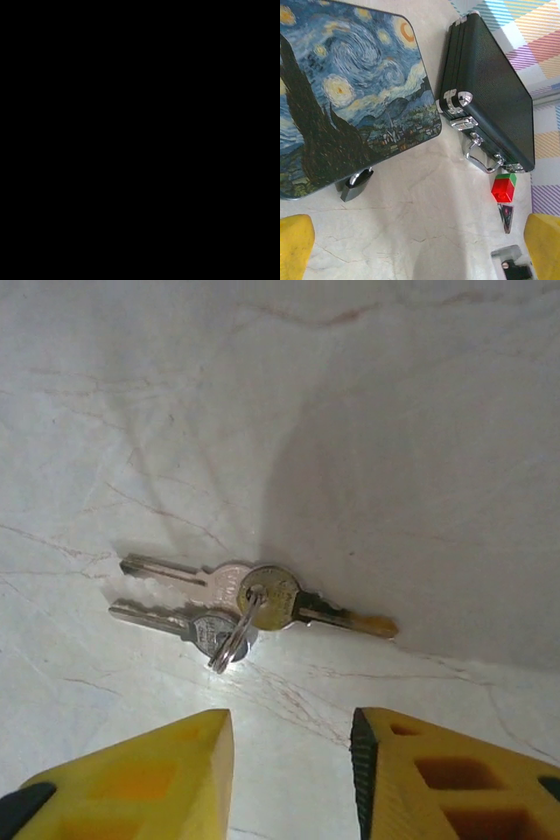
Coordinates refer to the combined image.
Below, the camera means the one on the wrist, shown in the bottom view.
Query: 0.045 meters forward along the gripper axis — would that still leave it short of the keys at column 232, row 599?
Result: Nope.
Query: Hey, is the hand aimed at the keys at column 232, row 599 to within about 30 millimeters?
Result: Yep.
